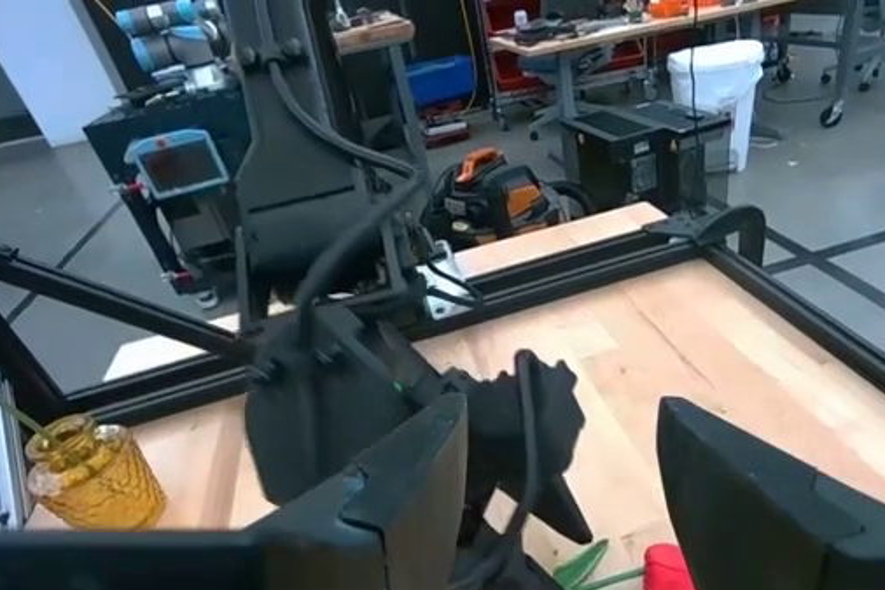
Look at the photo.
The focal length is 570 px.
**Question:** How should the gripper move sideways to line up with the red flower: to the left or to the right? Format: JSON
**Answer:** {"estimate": "right"}

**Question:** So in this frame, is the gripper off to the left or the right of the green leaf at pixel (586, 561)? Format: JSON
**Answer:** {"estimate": "left"}

